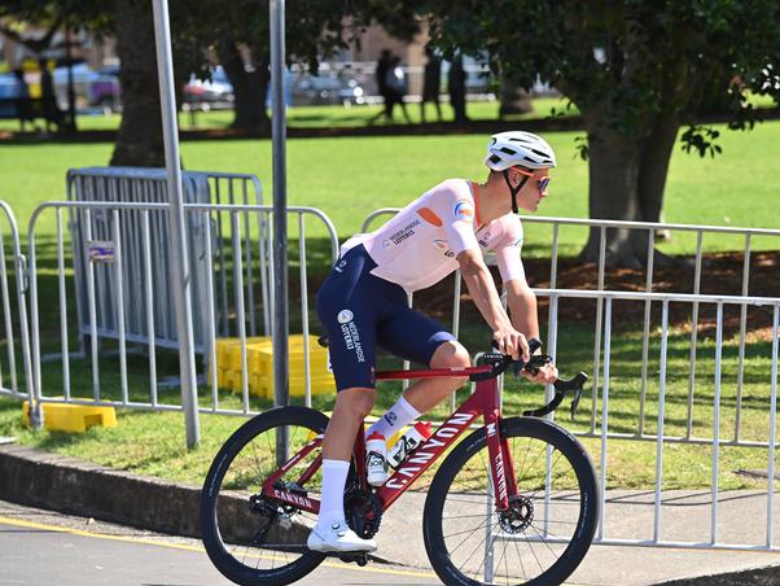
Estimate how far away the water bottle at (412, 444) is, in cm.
1135.0
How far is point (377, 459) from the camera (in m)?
11.195
